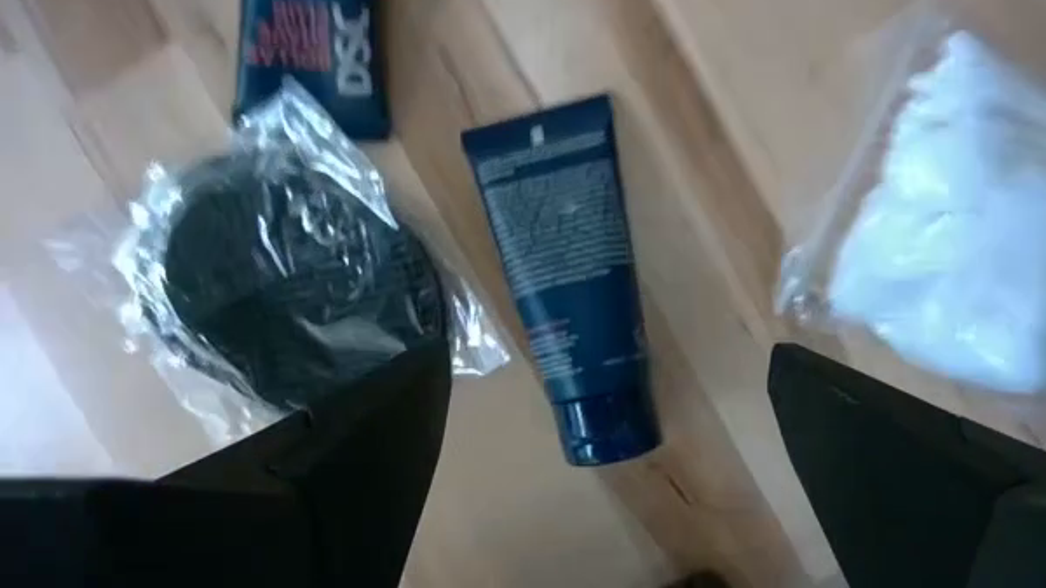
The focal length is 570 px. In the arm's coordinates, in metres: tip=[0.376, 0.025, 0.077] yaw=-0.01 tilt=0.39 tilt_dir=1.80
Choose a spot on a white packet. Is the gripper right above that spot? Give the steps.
White packet: pixel (977, 259)
Spot straight below the gripper: (615, 355)
Offset right in the image ≈ 0.099 m
Offset up in the image ≈ 0.025 m
Image right, in the arm's axes = (cos(yaw), sin(yaw)) = (cos(-0.01), sin(-0.01)) = (1.000, -0.010)
Image up, in the arm's axes = (-sin(yaw), cos(yaw)) = (0.010, 1.000)
Move = offset right × image right + offset up × image up = 0.099 × (1.000, -0.010) + 0.025 × (0.010, 1.000) = (0.099, 0.024) m
Target = tip + move = (0.376, 0.025) + (0.099, 0.024) = (0.475, 0.049) m
Distance to move = √(0.099² + 0.024²) = 0.102 m
Lined up (within 0.02 m)? 0.102 ≥ 0.02, so no
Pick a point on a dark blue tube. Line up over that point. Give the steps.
Dark blue tube: pixel (562, 274)
Spot straight below the gripper: (615, 355)
Offset right in the image ≈ -0.014 m
Offset up in the image ≈ 0.021 m
Image right, in the arm's axes = (cos(yaw), sin(yaw)) = (cos(-0.01), sin(-0.01)) = (1.000, -0.010)
Image up, in the arm's axes = (-sin(yaw), cos(yaw)) = (0.010, 1.000)
Move = offset right × image right + offset up × image up = -0.014 × (1.000, -0.010) + 0.021 × (0.010, 1.000) = (-0.014, 0.021) m
Target = tip + move = (0.376, 0.025) + (-0.014, 0.021) = (0.362, 0.046) m
Distance to move = √((-0.014)² + 0.021²) = 0.025 m
Already lined up (within 0.02 m)? 0.025 ≥ 0.02, so no
